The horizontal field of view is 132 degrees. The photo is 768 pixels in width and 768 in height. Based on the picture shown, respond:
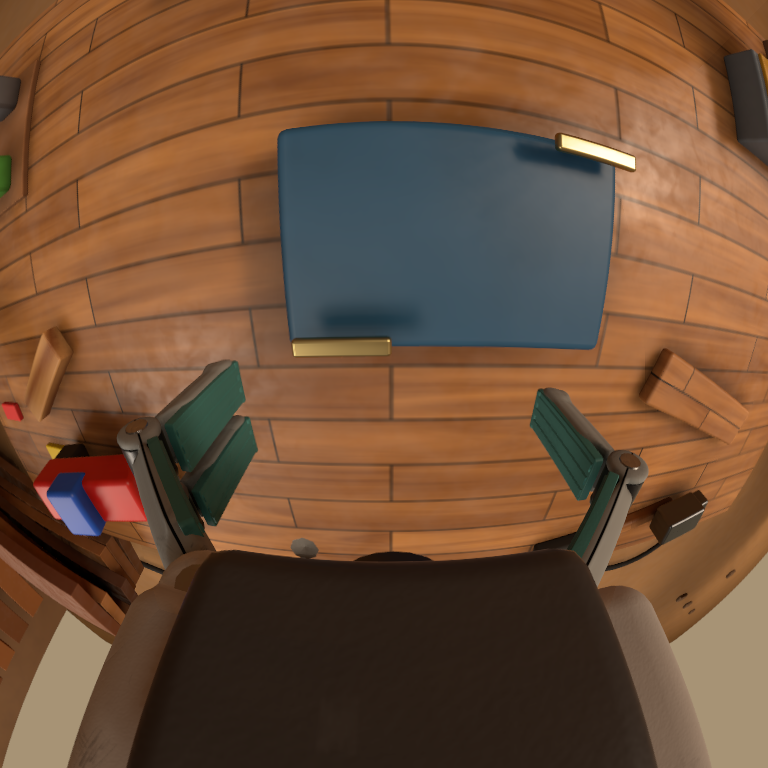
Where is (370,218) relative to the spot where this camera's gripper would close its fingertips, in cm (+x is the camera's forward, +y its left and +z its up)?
(7.4, 1.2, 12.2)

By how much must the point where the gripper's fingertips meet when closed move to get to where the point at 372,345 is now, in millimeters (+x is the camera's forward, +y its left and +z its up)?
(90, 10, 36)

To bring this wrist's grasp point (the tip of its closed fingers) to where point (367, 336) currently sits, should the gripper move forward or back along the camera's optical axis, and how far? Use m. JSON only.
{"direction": "forward", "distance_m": 0.092}

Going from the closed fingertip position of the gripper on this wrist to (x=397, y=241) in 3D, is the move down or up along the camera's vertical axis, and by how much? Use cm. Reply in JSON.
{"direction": "up", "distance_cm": 10.7}

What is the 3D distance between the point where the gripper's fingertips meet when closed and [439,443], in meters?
0.23

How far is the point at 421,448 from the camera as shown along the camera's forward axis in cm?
35.2

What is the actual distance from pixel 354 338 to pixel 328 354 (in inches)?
0.84

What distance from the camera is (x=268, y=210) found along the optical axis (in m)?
0.24

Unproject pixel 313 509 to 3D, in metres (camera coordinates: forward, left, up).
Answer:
(0.400, 0.090, -0.161)

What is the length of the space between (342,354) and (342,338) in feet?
0.04

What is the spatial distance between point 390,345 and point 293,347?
6.7cm

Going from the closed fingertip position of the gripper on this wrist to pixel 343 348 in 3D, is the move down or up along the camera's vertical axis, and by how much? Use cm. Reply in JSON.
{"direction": "up", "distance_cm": 3.4}

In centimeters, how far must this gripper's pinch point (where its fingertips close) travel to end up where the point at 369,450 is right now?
23.1

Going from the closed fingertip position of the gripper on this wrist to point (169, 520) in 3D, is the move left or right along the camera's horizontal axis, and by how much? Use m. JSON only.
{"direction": "left", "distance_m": 0.044}

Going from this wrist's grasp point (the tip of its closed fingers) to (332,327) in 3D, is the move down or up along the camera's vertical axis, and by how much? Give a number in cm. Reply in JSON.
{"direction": "up", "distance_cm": 5.2}

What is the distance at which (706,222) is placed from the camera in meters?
0.22

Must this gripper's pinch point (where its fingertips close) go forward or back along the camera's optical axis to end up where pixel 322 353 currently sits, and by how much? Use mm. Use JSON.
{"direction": "forward", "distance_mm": 93}

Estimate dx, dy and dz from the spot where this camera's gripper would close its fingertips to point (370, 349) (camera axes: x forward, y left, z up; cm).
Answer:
(9.1, 1.2, 3.3)

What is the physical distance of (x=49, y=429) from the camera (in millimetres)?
366

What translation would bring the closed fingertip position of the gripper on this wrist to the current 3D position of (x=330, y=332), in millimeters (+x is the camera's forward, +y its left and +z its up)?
(111, 43, 48)
